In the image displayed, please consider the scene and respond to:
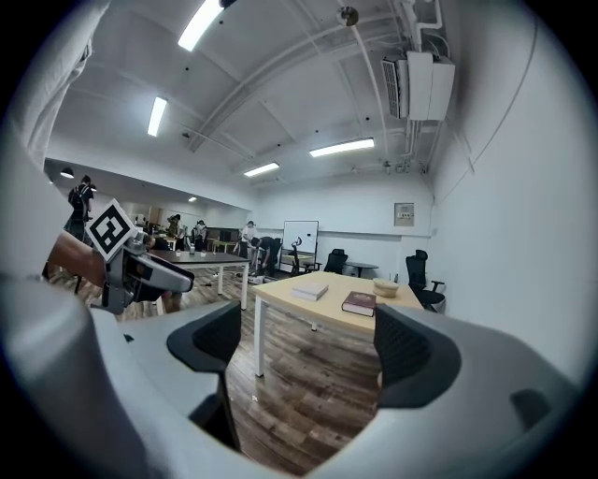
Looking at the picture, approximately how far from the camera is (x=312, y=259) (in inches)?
147.61

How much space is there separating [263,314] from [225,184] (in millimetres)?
4715

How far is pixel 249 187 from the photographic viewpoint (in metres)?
5.045

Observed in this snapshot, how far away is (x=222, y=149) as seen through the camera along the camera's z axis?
129.75 inches

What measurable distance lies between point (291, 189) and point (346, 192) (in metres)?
1.860

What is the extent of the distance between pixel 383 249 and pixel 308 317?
3.042 metres

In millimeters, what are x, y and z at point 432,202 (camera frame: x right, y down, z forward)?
(2821, -736, 2455)

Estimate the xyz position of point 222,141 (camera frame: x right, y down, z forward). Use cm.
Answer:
(-217.7, -249.3, 302.0)

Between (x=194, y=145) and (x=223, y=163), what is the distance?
3.834 feet

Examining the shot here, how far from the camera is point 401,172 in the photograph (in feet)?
9.380

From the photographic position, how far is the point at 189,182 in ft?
10.588

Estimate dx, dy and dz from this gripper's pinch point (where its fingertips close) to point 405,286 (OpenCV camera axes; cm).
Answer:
(94.4, 42.1, 99.7)

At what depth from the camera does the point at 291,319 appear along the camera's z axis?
1.739m

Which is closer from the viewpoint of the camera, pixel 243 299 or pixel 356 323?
pixel 356 323

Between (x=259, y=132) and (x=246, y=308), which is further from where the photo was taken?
(x=259, y=132)

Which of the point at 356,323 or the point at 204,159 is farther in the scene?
the point at 204,159

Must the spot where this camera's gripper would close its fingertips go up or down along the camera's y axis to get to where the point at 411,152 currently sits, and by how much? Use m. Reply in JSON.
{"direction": "up", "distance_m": 1.683}

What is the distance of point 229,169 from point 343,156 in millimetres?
3736

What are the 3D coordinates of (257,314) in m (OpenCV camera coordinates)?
(-0.306, 0.510, 0.813)

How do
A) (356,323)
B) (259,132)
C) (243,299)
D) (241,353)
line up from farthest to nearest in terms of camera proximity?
(259,132) > (243,299) > (241,353) > (356,323)

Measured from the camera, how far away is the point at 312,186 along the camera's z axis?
414.5cm

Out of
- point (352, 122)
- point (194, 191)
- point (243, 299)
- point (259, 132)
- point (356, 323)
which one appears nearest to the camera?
point (356, 323)

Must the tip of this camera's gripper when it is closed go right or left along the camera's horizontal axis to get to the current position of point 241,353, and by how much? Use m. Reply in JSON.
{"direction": "left", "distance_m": 0.567}

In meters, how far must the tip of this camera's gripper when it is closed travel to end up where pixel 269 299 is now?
0.746

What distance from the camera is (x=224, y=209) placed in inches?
248.76

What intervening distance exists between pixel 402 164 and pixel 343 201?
1691 mm

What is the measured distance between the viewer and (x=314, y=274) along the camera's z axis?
143.3 cm
